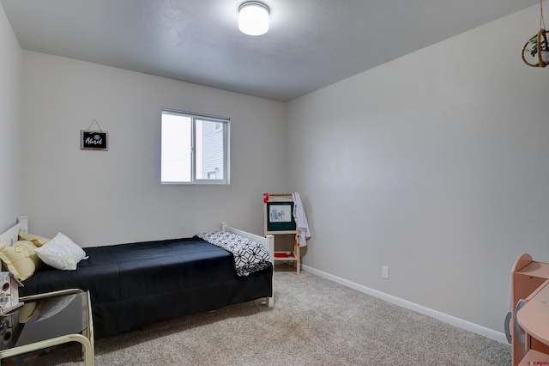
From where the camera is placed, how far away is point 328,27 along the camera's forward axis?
2.39 meters

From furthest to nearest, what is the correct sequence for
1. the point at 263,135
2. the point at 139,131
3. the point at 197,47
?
the point at 263,135 → the point at 139,131 → the point at 197,47

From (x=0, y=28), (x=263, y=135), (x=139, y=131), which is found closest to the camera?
(x=0, y=28)

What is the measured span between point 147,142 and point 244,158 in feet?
4.24

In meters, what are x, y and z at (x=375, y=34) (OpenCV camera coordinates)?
(0.85, -1.25, 2.51)

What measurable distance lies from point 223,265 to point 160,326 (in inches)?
28.0

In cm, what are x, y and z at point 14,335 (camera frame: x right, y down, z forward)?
(-124, 72, 141)

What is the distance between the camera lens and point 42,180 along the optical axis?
2855 mm

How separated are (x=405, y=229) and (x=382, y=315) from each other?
0.84 meters

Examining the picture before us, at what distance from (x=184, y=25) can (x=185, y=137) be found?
1.60 m

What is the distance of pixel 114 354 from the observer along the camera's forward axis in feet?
6.89

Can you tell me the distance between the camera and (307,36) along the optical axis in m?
2.54

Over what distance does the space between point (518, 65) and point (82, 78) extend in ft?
12.7

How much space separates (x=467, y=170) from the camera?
2469 millimetres

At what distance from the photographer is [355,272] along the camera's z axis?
135 inches

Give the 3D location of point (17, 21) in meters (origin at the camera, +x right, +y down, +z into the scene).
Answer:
(-2.01, -1.26, 2.31)

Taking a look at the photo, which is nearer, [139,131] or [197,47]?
[197,47]

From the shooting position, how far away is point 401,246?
297 cm

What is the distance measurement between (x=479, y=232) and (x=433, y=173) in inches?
23.8

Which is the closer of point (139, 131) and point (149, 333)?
point (149, 333)

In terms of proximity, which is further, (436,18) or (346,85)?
(346,85)

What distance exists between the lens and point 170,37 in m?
2.54

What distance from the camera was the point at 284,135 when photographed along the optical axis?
4.57 m
